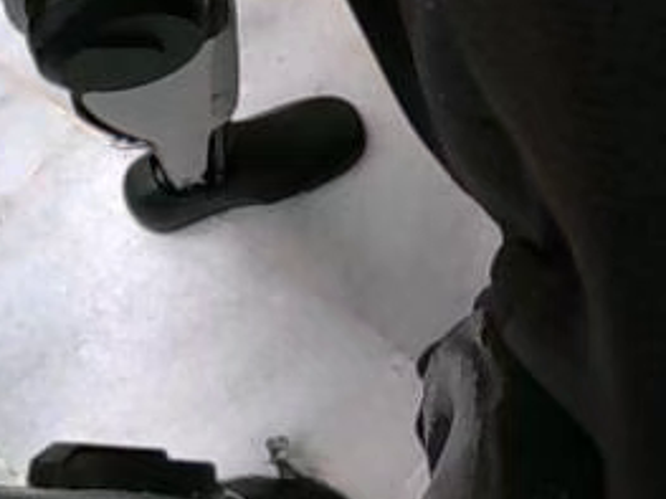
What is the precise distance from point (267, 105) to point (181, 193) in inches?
4.22

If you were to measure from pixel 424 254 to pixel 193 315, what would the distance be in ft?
0.600

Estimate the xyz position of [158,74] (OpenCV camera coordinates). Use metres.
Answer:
(-0.081, -0.082, 0.507)

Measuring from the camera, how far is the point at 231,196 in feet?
2.573

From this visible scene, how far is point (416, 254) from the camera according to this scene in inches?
30.85

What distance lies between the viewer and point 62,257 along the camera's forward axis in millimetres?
832

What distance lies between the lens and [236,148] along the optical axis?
0.780 m

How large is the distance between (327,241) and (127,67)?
33.0 cm

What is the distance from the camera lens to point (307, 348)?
0.780 meters

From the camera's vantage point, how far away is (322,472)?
2.489ft

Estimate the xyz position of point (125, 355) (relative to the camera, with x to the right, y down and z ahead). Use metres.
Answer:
(-0.157, 0.083, 0.805)

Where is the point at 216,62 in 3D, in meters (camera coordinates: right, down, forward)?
(-0.056, -0.093, 0.532)

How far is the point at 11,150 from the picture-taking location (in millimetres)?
860

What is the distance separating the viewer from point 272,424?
0.772m

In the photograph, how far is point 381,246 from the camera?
0.789 metres
